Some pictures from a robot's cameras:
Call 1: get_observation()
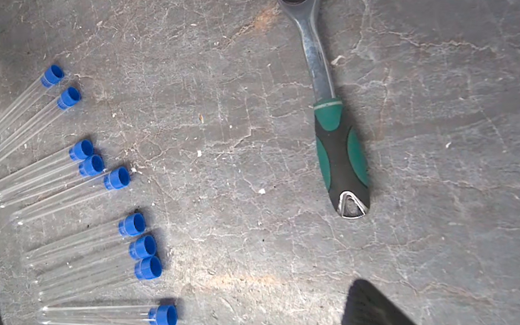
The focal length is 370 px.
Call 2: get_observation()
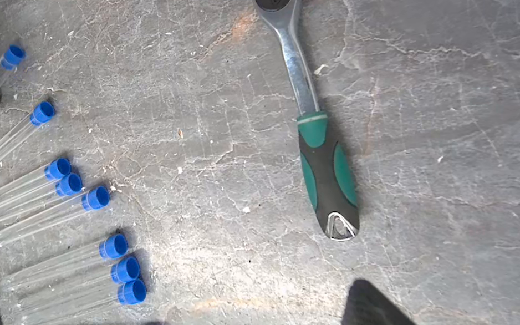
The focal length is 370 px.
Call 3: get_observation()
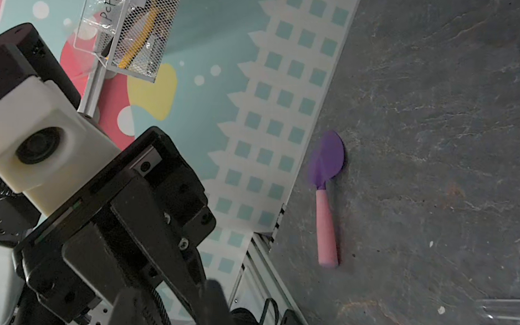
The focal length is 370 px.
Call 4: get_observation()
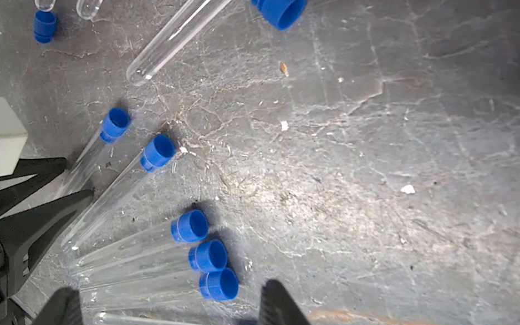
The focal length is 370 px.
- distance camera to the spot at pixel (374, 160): 170 millimeters.
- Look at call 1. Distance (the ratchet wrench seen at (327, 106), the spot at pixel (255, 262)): 113 millimeters.
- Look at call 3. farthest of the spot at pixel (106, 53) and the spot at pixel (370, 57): The spot at pixel (370, 57).
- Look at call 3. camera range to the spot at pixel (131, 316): 84 millimeters.
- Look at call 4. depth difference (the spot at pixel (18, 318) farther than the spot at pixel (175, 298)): 150 millimeters.
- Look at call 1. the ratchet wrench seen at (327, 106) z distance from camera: 238 millimeters.
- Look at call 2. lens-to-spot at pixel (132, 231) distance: 286 millimeters.
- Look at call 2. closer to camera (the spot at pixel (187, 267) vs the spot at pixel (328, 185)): The spot at pixel (328, 185).
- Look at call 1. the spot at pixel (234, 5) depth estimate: 262 millimeters.
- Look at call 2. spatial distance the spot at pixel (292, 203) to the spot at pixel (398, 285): 65 millimeters.
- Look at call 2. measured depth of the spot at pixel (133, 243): 287 millimeters.
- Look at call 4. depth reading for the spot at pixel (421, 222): 170 millimeters.
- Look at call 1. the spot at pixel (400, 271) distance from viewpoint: 252 millimeters.
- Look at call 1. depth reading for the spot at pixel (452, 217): 241 millimeters.
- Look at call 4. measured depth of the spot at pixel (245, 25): 173 millimeters.
